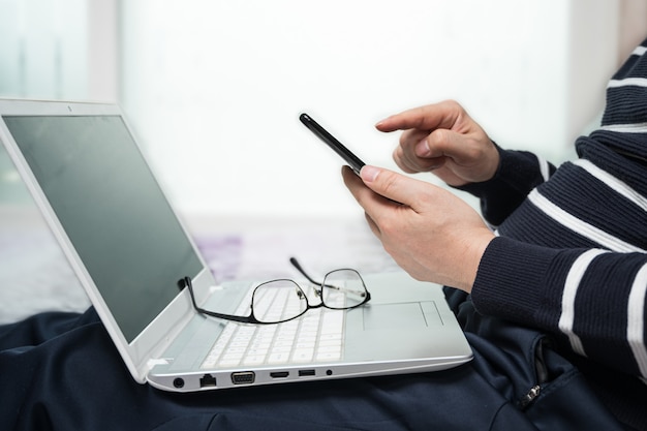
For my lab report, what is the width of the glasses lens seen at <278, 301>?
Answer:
About 47 millimetres.
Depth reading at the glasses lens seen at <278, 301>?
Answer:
About 824 millimetres.
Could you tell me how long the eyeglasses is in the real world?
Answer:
About 148 millimetres.
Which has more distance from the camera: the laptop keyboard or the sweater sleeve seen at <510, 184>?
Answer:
The sweater sleeve.
